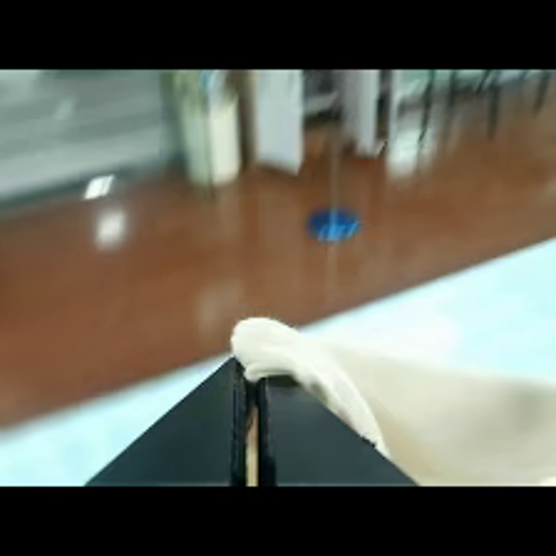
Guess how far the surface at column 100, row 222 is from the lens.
1.36 m
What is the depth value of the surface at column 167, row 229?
1.33 m
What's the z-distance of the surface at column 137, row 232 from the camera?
1.32 m
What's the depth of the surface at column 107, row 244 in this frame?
1.29 m
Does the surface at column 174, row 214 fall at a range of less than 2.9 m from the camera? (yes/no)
yes
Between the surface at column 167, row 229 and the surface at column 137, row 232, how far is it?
0.07 m
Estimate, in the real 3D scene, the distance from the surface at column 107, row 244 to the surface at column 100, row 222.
0.10 m
